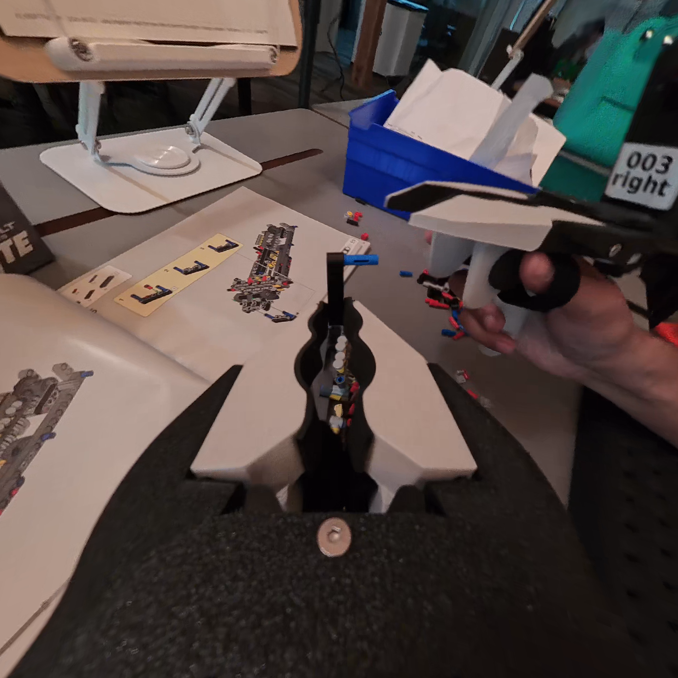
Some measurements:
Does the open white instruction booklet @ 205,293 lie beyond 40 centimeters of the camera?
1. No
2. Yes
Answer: 1
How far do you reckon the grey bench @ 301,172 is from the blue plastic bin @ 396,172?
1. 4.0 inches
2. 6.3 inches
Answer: 2
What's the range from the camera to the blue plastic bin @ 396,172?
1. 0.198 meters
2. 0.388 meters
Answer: 2
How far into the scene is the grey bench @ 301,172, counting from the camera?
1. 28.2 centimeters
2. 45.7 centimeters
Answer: 2
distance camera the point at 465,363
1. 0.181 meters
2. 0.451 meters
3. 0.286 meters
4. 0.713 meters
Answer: 3
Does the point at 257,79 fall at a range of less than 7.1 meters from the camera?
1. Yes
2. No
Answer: 1
